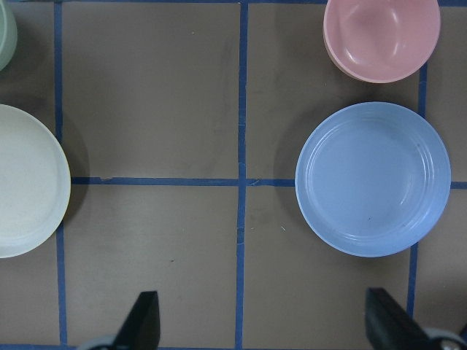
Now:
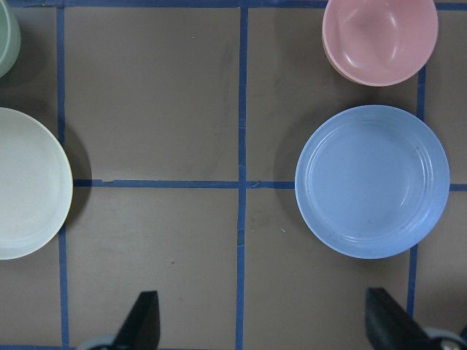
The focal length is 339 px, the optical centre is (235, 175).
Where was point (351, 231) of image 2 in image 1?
[351, 229]
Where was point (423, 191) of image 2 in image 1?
[424, 189]
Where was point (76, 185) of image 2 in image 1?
[74, 183]
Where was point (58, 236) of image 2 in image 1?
[55, 234]
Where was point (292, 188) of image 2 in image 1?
[292, 186]
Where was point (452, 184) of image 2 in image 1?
[453, 182]
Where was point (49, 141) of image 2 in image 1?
[47, 139]
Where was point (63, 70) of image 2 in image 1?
[61, 66]
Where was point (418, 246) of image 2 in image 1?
[419, 244]
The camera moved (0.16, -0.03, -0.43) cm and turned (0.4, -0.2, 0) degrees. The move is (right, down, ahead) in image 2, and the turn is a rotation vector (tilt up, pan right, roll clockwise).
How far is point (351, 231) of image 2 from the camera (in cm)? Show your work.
Same point in image 1: (351, 229)
Lens distortion: small
Without the rotation = (351, 229) rotated by (-0.4, 0.2, 0) degrees = (352, 231)
Shift in x = 352 - 351 = 1 px, too small to triangulate
Depth ≈ 46.4 cm
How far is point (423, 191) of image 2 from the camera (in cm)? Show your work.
Same point in image 1: (424, 189)
Lens distortion: small
Without the rotation = (424, 189) rotated by (-0.4, 0.2, 0) degrees = (426, 191)
Shift in x = 426 - 423 = 3 px, too small to triangulate
Depth ≈ 45.5 cm
